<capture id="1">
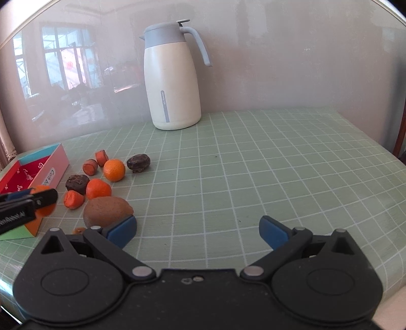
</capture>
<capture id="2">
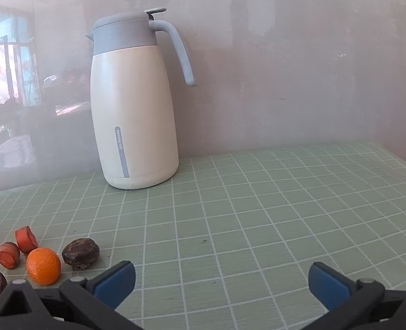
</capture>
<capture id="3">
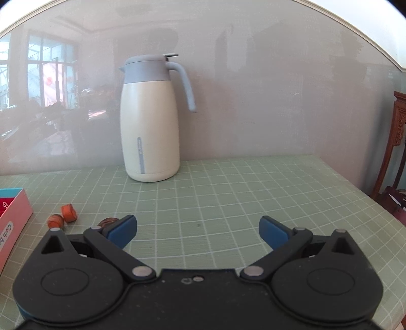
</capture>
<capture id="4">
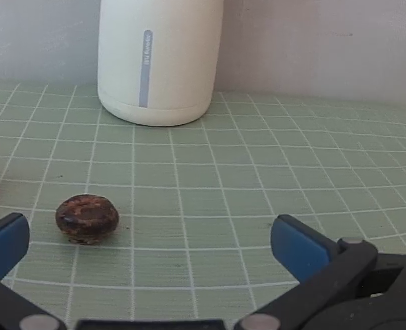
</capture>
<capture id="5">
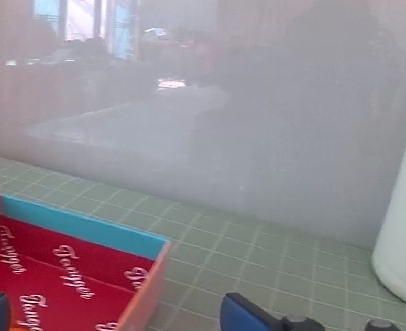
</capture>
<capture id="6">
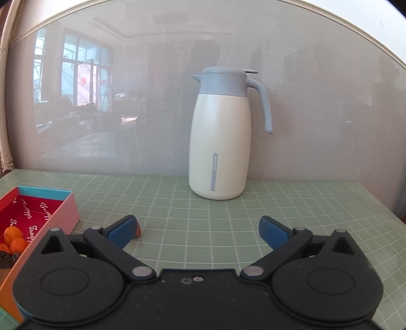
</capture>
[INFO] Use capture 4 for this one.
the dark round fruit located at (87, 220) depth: 22.2 cm
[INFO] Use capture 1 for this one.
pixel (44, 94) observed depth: 47.8 cm
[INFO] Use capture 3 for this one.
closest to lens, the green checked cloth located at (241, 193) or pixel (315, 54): the green checked cloth located at (241, 193)
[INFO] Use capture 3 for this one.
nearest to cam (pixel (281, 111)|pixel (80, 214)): pixel (80, 214)
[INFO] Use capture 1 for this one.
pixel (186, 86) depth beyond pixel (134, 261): 34.0 cm
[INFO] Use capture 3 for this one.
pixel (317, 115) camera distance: 52.0 cm
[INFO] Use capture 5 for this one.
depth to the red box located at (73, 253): 31.7 cm
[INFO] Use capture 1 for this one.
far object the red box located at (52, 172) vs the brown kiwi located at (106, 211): the red box
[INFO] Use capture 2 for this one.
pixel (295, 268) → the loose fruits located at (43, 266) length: 24.6 cm
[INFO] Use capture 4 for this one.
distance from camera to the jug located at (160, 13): 32.2 cm
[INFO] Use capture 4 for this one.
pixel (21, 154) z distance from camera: 31.0 cm
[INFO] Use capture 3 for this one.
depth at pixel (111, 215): 29.8 cm
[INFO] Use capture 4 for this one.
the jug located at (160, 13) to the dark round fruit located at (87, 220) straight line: 20.3 cm
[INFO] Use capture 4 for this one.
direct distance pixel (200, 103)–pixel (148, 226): 17.3 cm
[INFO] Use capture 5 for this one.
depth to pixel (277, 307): 32.8 cm
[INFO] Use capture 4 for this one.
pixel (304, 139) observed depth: 40.8 cm
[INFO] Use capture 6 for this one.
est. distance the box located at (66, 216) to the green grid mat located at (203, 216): 24.2 cm
